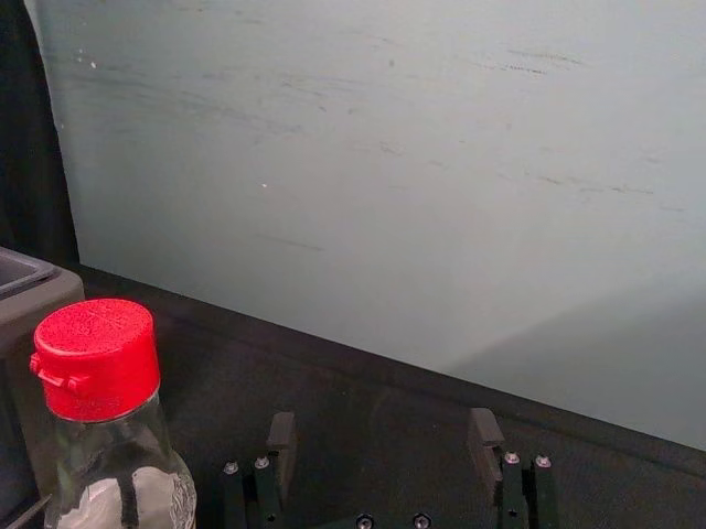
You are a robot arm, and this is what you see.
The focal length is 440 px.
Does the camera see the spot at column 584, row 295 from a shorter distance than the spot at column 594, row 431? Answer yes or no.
No.

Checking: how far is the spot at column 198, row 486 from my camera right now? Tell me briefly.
27.0 cm.

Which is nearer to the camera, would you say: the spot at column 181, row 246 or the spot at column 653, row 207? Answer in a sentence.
Pretty sure it's the spot at column 653, row 207.

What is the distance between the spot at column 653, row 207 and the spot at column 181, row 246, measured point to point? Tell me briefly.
Around 74.3 cm, point to point.

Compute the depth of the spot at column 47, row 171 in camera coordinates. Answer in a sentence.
It's 75.8 cm away.

